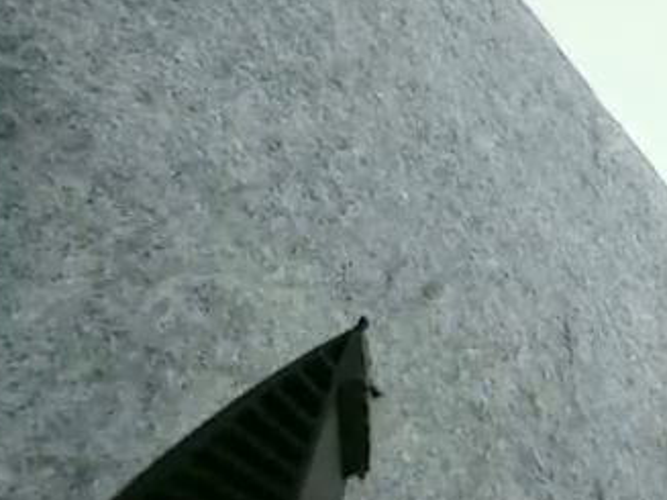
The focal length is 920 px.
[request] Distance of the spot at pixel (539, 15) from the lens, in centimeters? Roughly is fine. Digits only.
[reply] 44
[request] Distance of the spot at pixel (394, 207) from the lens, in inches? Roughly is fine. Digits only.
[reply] 12
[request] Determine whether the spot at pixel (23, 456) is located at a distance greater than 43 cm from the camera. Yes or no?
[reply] No
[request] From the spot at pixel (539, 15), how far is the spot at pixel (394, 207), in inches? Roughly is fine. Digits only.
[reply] 8
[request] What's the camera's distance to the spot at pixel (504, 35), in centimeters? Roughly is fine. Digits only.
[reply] 41
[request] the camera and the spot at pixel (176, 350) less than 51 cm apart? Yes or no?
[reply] Yes
